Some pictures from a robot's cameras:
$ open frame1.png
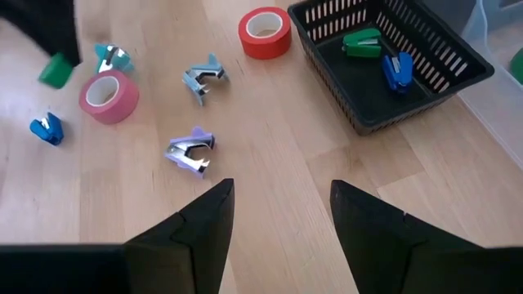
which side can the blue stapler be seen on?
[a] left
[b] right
a

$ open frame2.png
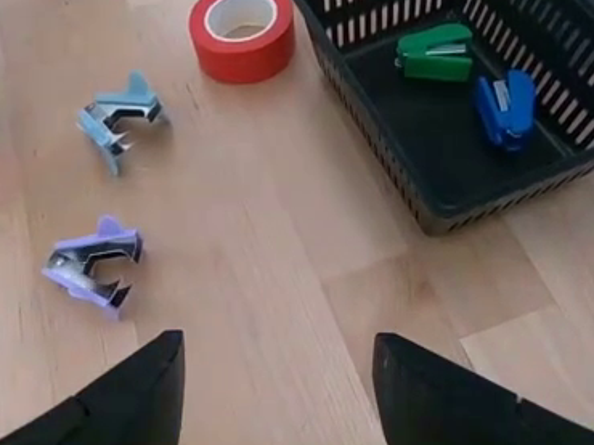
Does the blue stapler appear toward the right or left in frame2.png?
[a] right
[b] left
a

